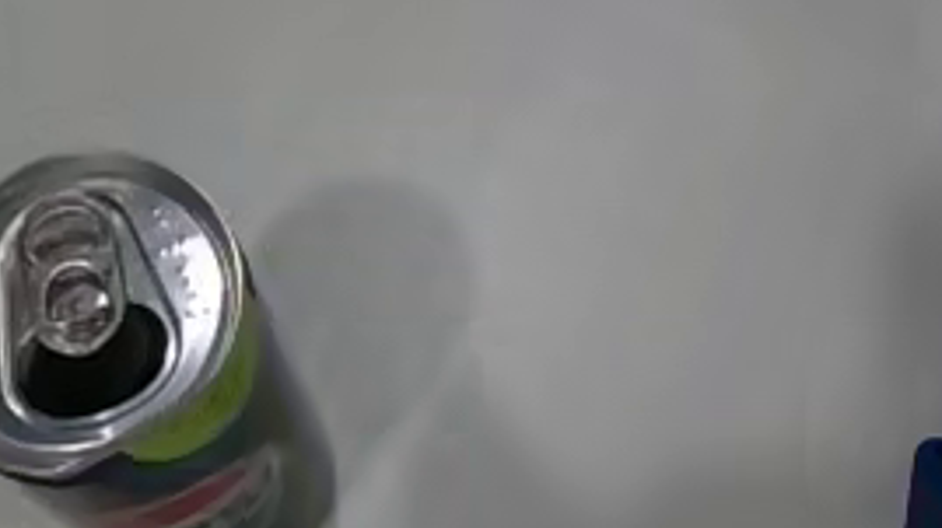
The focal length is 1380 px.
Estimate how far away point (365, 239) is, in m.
0.326
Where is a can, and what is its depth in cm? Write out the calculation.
Pixel: (113, 344)
Edge pixels: (29, 486), (246, 269)
Apparent size = sqrt((246 - 29)**2 + (486 - 269)**2) = 307 px
Real size ~ 4.5 cm
Depth = focal length * real size / apparent size = 1380 * 4.5 / 307 = 20.2 cm
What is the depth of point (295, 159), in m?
0.338
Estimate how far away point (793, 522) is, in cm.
28.7
